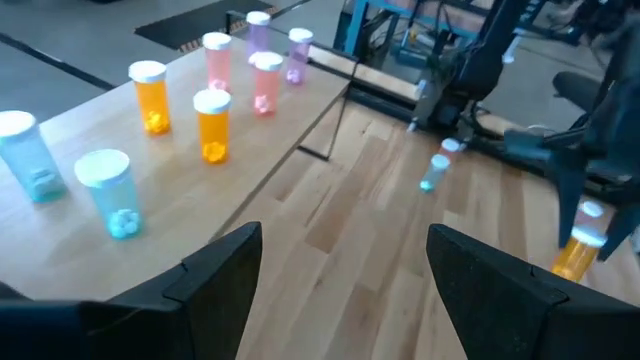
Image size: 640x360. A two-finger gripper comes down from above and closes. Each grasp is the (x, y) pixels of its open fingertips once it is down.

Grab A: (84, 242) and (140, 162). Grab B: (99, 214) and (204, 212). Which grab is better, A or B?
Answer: A

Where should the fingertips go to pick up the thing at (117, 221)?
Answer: [[71, 211], [156, 185]]

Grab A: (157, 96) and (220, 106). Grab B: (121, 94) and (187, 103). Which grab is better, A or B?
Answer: B

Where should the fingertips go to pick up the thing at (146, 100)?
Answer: [[116, 92], [190, 105]]

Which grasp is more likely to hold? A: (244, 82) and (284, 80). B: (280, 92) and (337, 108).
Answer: A

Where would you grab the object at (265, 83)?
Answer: [[244, 82], [289, 88]]

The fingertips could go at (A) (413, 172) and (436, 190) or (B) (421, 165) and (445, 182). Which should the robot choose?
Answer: B

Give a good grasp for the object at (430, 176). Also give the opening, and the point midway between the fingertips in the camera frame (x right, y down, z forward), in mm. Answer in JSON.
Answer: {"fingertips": [[417, 160], [450, 188]], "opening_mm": 72, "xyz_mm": [182, -14, 527]}

